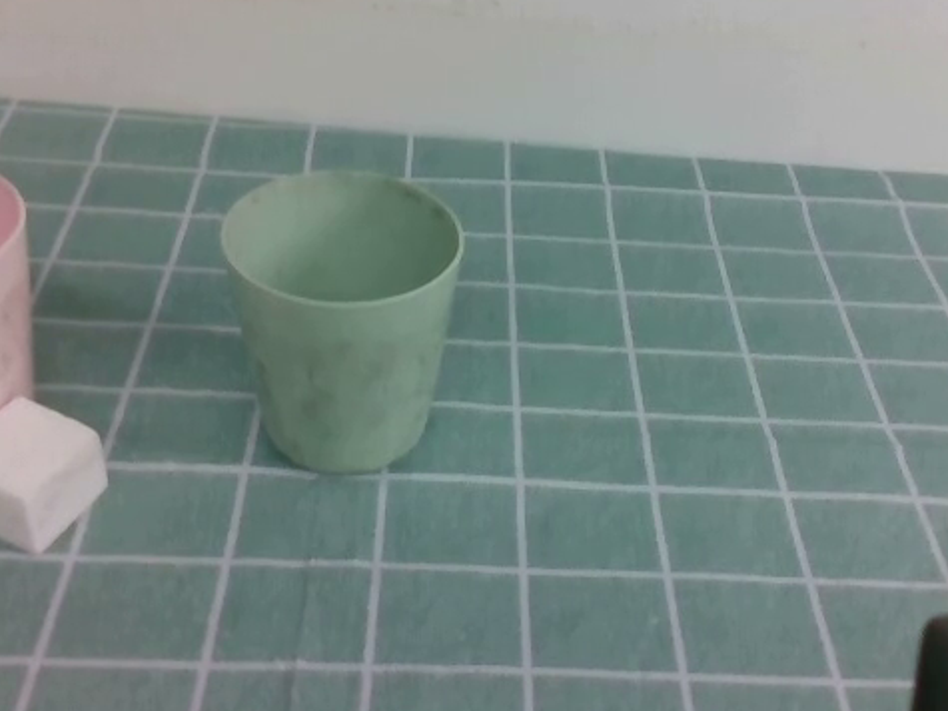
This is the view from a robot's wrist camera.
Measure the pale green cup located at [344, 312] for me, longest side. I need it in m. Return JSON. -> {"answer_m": 0.107}
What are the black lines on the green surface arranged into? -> A grid, but the lines are white.
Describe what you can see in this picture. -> A green cup stands on a green surface with a white grid pattern, with a white block and part of a pink cup-like object at the left edge, a pale wall behind, and a dark shape in the lower right corner.
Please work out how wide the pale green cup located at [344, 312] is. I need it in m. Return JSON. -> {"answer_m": 0.067}
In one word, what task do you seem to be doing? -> Unclear
